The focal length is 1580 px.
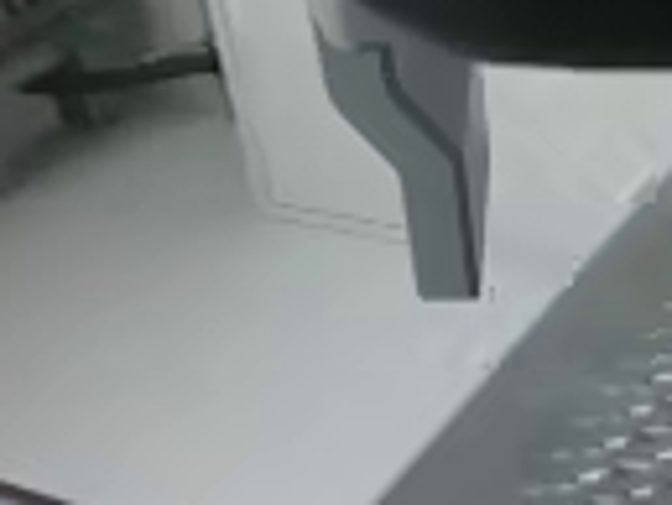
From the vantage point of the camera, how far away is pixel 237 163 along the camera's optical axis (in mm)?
2364

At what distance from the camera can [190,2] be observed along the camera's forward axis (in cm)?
239.1

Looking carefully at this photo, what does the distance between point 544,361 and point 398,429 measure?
118.7 centimetres

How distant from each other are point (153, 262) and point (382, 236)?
0.303 metres

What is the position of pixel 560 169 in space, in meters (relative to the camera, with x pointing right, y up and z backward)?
(0.265, 0.099, -1.877)

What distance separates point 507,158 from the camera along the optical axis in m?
1.912

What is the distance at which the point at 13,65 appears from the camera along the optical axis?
235.4 centimetres

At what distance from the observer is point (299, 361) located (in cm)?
191.7

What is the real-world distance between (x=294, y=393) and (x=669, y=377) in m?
1.306

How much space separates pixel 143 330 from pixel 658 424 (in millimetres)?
1519

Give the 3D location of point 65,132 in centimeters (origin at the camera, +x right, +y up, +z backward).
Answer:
(-41.0, 18.6, -254.7)

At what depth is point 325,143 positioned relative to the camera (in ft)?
6.763

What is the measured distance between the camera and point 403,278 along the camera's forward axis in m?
2.018

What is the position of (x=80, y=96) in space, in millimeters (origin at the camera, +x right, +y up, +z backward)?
(-379, 237, -2493)

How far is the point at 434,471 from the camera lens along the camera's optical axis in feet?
1.817

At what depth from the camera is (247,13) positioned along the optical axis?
201.4cm

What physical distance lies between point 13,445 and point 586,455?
1.431 meters
